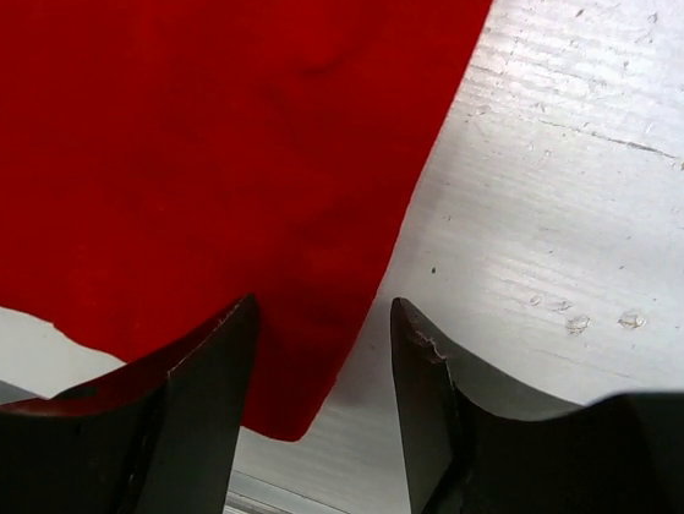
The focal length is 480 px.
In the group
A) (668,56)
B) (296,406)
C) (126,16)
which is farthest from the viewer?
(296,406)

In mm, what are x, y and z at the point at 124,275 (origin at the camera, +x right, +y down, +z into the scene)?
(-79, 7, 173)

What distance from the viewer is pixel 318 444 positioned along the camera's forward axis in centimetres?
17.9

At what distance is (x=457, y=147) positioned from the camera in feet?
0.472

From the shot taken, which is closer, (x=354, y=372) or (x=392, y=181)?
(x=392, y=181)

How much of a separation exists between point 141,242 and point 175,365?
0.092m

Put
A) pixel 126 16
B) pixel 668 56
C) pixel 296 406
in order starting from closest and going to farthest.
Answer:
pixel 668 56, pixel 126 16, pixel 296 406

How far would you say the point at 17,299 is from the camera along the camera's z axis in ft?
0.583

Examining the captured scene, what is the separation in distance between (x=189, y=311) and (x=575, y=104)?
0.140 metres

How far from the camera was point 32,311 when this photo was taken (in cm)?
17.9

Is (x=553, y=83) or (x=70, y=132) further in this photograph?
(x=70, y=132)

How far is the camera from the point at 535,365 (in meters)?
0.156

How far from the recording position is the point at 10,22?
15.8 centimetres

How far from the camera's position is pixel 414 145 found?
0.144 meters

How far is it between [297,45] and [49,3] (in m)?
0.085

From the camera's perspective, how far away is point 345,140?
147 millimetres

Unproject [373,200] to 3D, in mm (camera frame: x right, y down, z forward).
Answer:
(10, -18, 150)

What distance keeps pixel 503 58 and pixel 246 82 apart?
0.252 feet

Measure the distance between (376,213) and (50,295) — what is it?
0.124 metres

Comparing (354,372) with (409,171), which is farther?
(354,372)

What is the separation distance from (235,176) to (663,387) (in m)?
0.153

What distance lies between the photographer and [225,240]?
0.162 m

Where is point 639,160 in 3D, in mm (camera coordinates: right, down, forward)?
(85, -28, 136)
